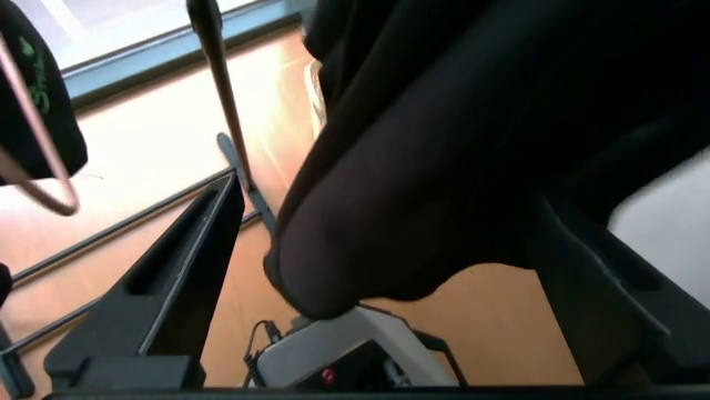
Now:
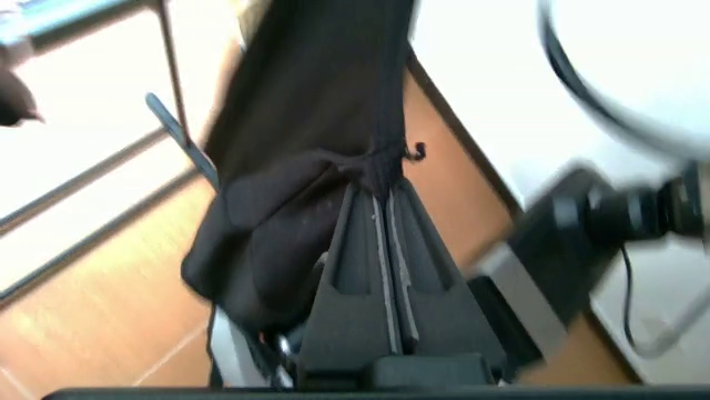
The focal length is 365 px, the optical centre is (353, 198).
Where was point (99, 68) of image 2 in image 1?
[182, 109]
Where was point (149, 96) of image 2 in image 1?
[219, 135]
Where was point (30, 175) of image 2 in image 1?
[105, 206]
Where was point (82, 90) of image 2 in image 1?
[164, 129]
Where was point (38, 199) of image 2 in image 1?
[107, 230]
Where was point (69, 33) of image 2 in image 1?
[162, 77]
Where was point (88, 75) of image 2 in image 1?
[171, 115]
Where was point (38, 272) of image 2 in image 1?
[94, 303]
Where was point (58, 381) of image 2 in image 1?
out of view
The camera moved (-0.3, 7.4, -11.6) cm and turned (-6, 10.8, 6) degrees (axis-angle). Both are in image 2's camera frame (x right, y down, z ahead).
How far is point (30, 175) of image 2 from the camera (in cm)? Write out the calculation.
In image 1: (105, 206)
Lens distortion: small
With the camera's turn undone = (105, 206) rotated by (6, -10.8, -6) degrees = (-11, 200)
Parallax in x = -11 - 30 = -41 px
Pixels from centre = -11 - 353 = -364 px
Depth = (focal length * move right - pixels from centre * move ahead) / parallax = (365 * (-0.3) - (-364) * (-11.6)) / (-41) = (-109.5 - 4222.4) / (-41) = -4331.9 / (-41) = 105.7 cm
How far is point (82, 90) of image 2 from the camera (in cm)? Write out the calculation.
In image 1: (164, 129)
Lens distortion: small
With the camera's turn undone = (164, 129) rotated by (6, -10.8, -6) degrees = (50, 104)
Parallax in x = 50 - 82 = -32 px
Pixels from centre = 50 - 353 = -303 px
Depth = (focal length * move right - pixels from centre * move ahead) / parallax = (365 * (-0.3) - (-303) * (-11.6)) / (-32) = (-109.5 - 3514.8) / (-32) = -3624.3 / (-32) = 113.3 cm
